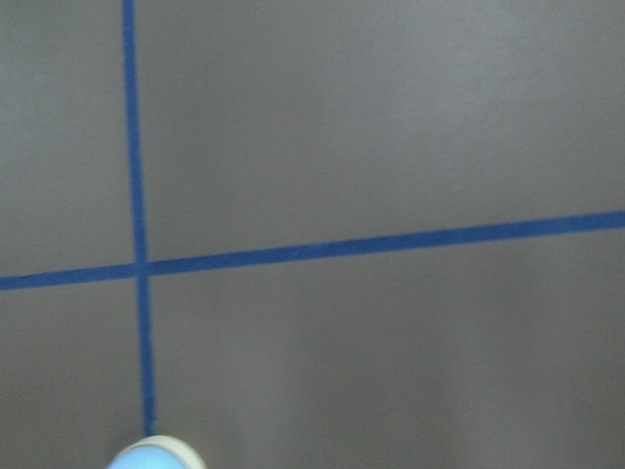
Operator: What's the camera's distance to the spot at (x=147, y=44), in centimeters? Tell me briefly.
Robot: From where the picture was taken, the spot at (x=147, y=44) is about 33.9 centimeters away.
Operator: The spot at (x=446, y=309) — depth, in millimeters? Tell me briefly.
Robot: The range from the camera to the spot at (x=446, y=309) is 271 millimeters.
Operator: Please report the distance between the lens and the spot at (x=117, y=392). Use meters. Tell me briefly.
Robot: The depth of the spot at (x=117, y=392) is 0.305 meters.
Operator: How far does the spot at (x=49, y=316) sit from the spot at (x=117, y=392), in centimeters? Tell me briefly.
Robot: The spot at (x=117, y=392) and the spot at (x=49, y=316) are 7.7 centimeters apart.
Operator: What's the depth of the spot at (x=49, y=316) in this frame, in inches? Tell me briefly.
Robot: The camera sees the spot at (x=49, y=316) at a depth of 12.7 inches.
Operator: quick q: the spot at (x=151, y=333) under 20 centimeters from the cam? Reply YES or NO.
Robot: NO
